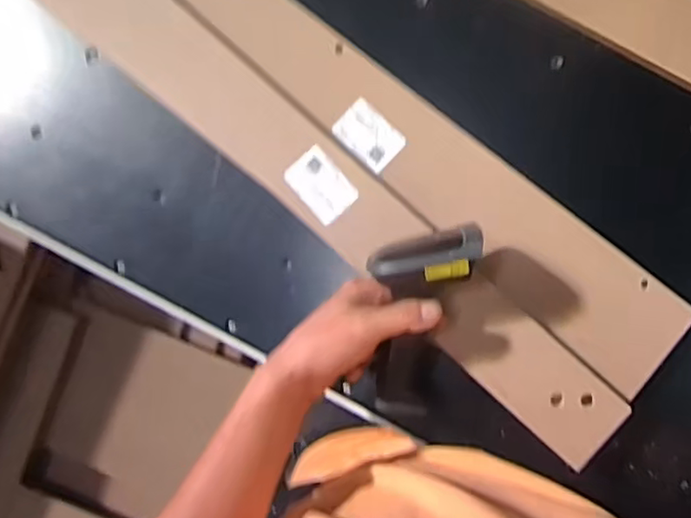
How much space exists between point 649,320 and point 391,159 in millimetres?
272

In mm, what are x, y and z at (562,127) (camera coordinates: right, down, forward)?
(205, -125, 584)

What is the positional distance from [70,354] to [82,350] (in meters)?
0.024

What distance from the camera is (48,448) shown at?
1.460 m

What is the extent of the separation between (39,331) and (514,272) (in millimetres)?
1128

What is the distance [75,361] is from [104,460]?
22.8 centimetres

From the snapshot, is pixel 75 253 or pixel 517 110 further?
pixel 75 253

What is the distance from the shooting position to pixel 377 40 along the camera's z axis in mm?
611

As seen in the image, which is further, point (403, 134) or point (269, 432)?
point (403, 134)

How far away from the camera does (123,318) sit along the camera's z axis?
4.667 ft

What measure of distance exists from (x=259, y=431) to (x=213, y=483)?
4.9cm

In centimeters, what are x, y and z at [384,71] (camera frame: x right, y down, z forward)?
(3.9, -17.7, 60.6)

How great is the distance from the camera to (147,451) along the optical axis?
1.481m

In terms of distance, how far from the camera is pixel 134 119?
654 millimetres

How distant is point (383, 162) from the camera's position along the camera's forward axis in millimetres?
588

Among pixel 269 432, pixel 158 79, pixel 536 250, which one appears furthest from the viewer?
pixel 158 79

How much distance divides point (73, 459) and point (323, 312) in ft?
3.803

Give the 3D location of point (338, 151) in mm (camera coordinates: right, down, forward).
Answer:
(-4, -97, 587)

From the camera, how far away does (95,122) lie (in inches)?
26.02

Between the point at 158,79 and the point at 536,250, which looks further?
the point at 158,79

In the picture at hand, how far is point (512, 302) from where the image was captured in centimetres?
55.0

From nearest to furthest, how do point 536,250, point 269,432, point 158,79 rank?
1. point 269,432
2. point 536,250
3. point 158,79

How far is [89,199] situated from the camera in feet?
2.142
